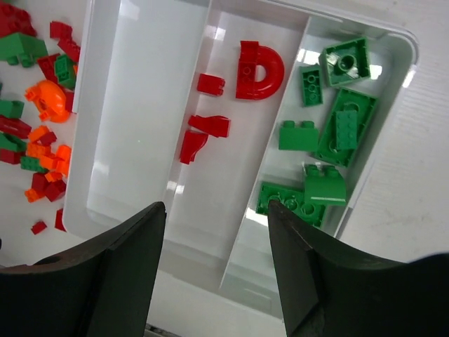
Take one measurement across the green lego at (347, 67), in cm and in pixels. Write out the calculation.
Actual size ≈ 3.1 cm
Edges: (341, 43), (351, 82)
Size in the image = √((351 − 341)² + (82 − 43)²) = 40 px
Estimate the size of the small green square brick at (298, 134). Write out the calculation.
Actual size ≈ 3.2 cm
Edges: (279, 134), (318, 136)
Size in the image = √((318 − 279)² + (136 − 134)²) = 39 px
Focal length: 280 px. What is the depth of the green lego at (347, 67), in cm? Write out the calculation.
Depth = focal length × actual size ÷ size in the image = 280 × 3.1 ÷ 40 = 21.7 cm
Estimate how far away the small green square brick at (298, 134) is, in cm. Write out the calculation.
Depth = focal length × actual size ÷ size in the image = 280 × 3.2 ÷ 39 = 23.0 cm
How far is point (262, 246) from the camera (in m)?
0.293
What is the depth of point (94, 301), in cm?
6.9
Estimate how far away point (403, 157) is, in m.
0.254
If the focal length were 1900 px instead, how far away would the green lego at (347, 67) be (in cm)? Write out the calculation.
Depth = focal length × actual size ÷ size in the image = 1900 × 3.1 ÷ 40 = 147.2 cm
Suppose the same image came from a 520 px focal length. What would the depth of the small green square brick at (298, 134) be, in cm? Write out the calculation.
Depth = focal length × actual size ÷ size in the image = 520 × 3.2 ÷ 39 = 42.7 cm
